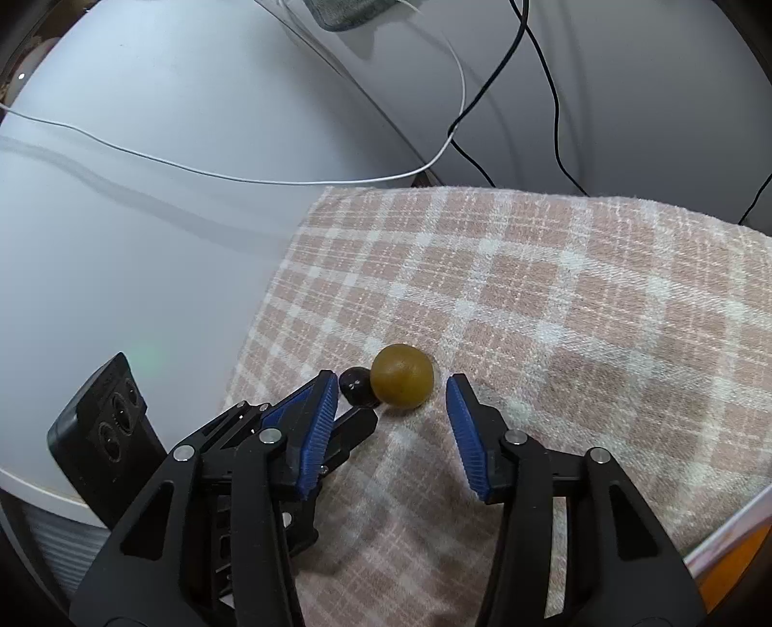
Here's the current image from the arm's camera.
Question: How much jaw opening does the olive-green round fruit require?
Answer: Roughly 1.3 inches

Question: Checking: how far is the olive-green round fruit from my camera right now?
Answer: Roughly 5.5 inches

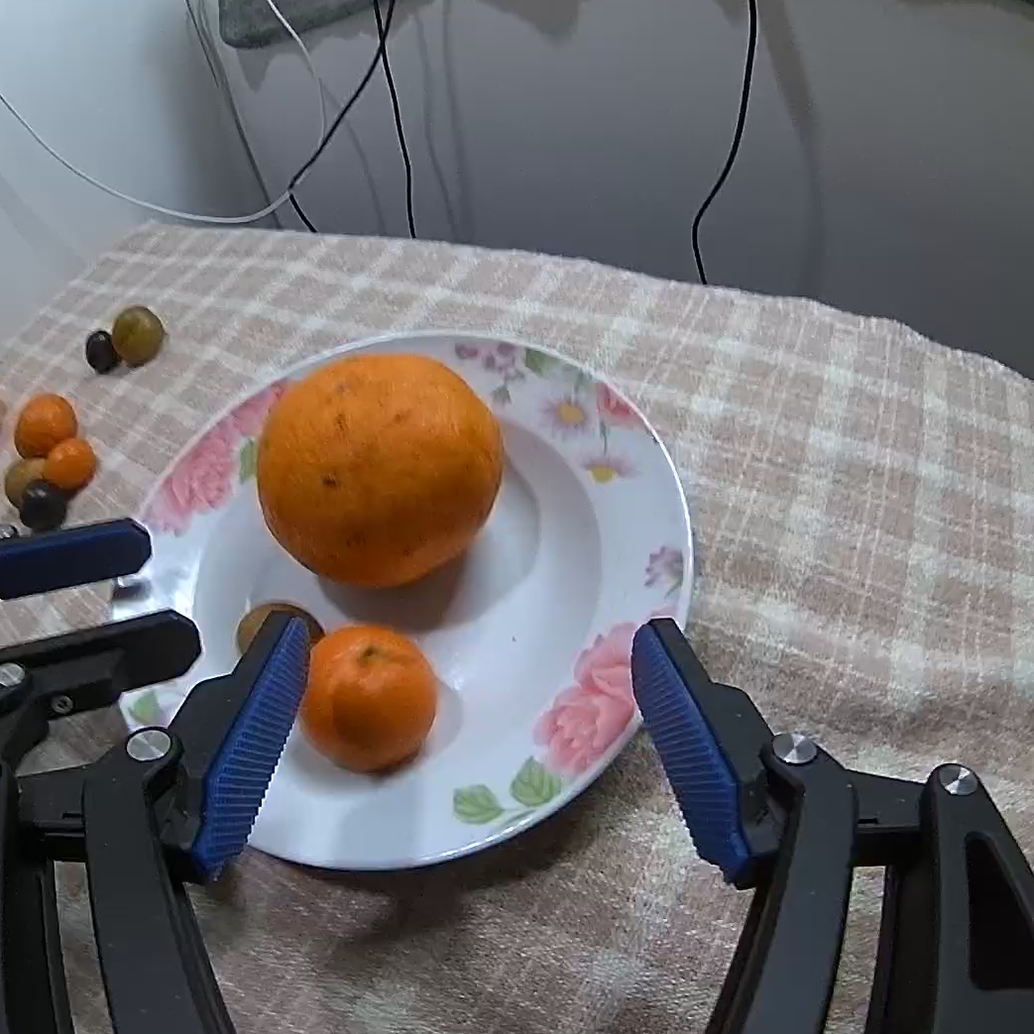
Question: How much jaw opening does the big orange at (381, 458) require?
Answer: Roughly 2.7 inches

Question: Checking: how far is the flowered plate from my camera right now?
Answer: Roughly 6.9 inches

